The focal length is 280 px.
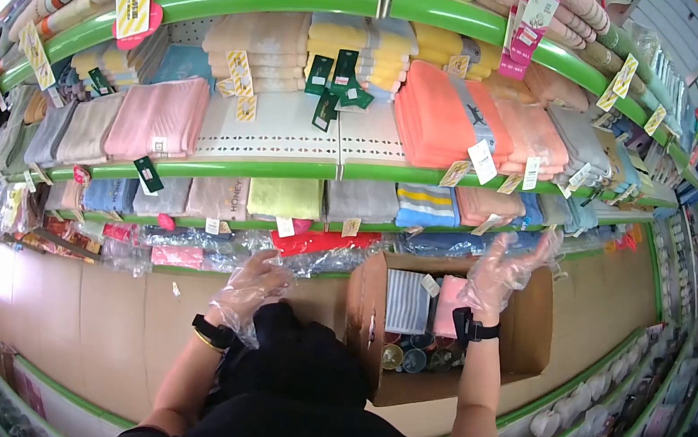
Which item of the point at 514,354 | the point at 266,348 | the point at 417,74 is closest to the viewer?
the point at 417,74

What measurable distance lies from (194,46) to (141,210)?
1.530ft

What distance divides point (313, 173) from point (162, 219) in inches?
20.18

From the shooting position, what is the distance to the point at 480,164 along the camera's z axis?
41.4 centimetres

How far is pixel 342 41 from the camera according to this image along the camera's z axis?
1.255ft

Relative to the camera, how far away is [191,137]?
41.3 cm

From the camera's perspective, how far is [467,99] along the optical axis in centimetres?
43.6

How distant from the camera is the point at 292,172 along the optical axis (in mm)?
469

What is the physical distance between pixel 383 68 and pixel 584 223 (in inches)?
40.55

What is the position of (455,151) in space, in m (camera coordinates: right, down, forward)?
(0.172, -0.106, 0.411)

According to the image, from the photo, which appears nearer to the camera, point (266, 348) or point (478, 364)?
point (478, 364)

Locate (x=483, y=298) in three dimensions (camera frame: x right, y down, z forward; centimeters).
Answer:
(20.5, 12.4, 37.4)

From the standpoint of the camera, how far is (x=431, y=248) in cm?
101.2

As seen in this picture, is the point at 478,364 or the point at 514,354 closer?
the point at 478,364

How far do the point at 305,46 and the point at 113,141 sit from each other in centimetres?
38.8

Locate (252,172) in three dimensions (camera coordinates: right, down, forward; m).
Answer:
(-0.170, -0.081, 0.462)

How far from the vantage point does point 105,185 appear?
1.920ft

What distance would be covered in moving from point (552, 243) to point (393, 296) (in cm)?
60.5

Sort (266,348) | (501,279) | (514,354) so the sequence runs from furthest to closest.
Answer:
(514,354)
(266,348)
(501,279)

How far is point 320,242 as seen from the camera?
3.053ft

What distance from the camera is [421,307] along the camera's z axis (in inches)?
31.91

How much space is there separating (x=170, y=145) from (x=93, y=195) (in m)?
0.515

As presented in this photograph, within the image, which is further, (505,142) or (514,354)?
(514,354)
